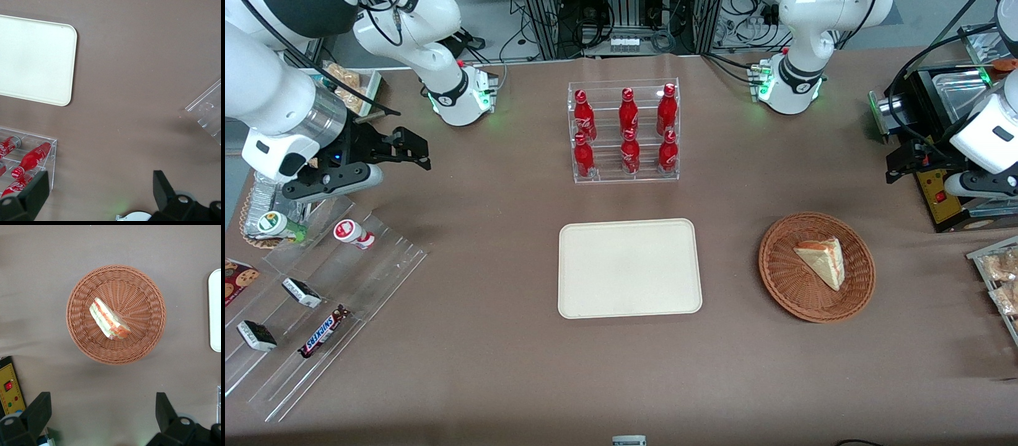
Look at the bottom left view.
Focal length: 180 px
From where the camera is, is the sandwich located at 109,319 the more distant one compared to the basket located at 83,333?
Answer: No
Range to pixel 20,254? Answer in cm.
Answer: 55.7 cm.
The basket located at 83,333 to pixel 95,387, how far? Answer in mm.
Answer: Just about 202 mm.
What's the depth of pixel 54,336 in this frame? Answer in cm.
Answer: Close to 60.2 cm.
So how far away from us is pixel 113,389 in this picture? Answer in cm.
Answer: Around 62.9 cm.
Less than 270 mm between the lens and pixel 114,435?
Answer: No
